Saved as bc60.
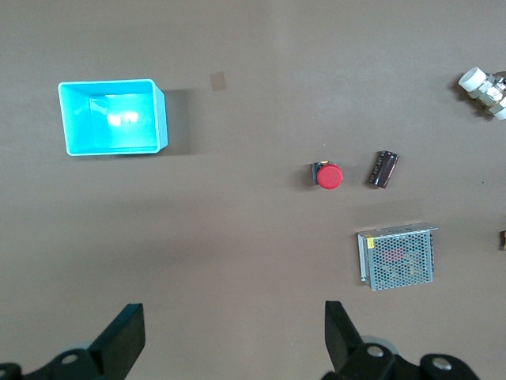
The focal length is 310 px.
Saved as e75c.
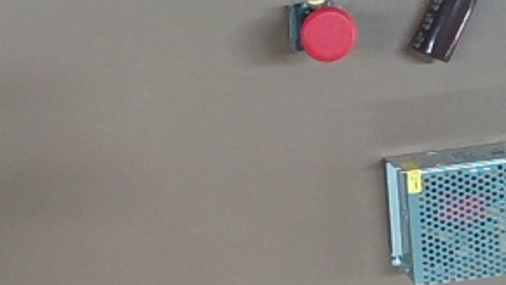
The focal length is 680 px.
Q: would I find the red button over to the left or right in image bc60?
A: right
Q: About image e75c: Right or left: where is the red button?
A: right
